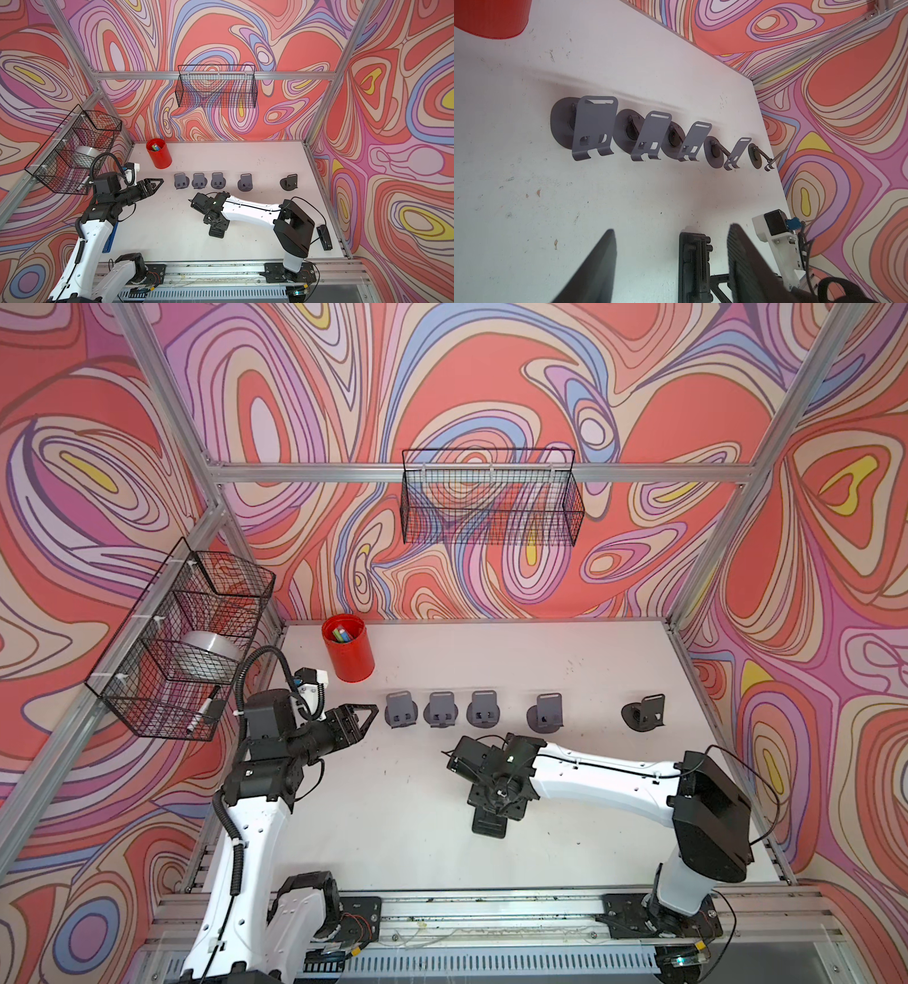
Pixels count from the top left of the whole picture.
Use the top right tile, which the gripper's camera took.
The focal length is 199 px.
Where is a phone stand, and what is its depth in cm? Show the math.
Pixel: (695, 266)
Edges: (678, 270), (710, 271)
Size in pixels = sqrt((710 - 678)**2 + (271 - 270)**2) = 32 px
Physical size ~ 5.8 cm
Distance = focal length * physical size / size in pixels = 199 * 5.8 / 32 = 36.1 cm
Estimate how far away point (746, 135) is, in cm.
69.1
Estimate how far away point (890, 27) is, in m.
0.641
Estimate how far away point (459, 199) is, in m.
0.208
